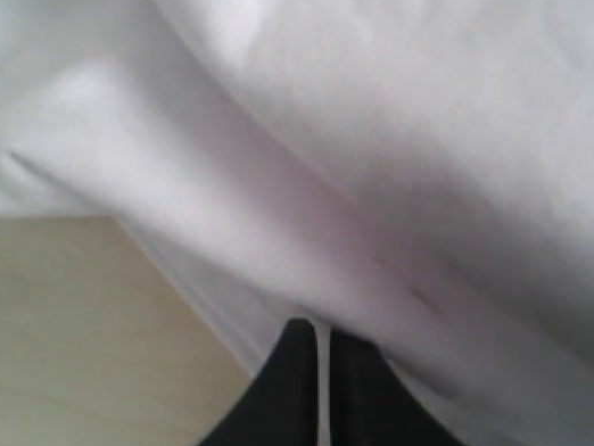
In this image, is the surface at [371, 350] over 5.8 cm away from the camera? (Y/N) Y
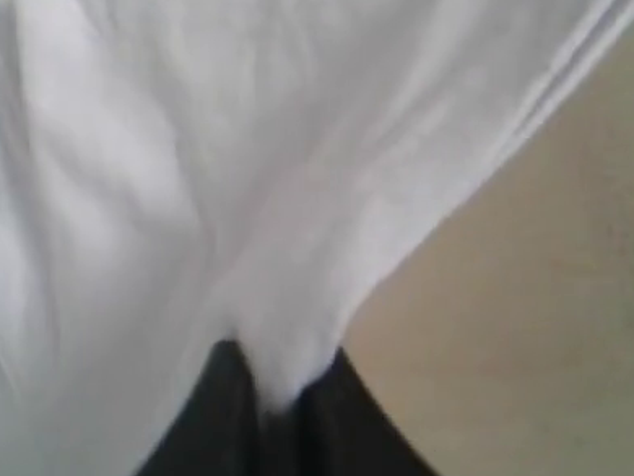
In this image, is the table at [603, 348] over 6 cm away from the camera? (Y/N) Y
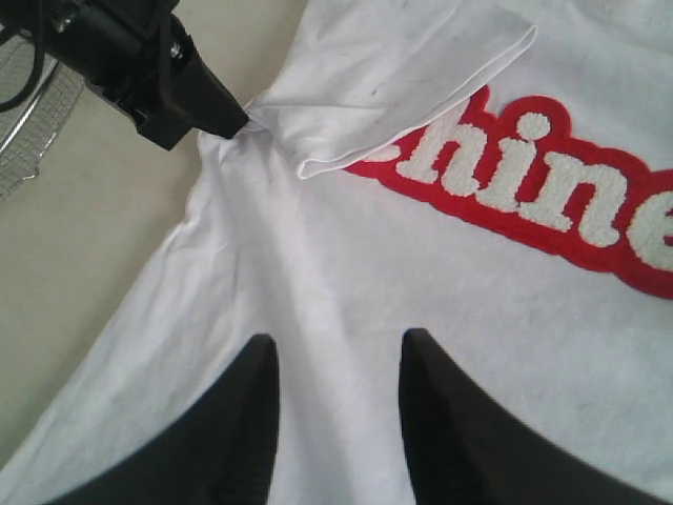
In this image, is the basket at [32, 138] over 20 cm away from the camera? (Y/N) Y
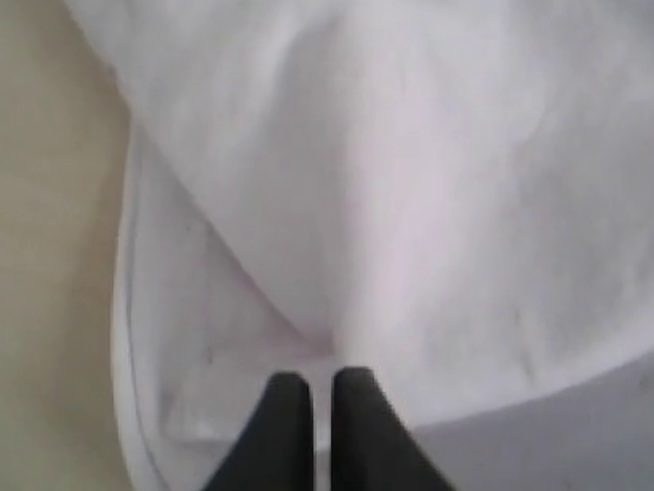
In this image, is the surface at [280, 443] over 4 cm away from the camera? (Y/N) Y
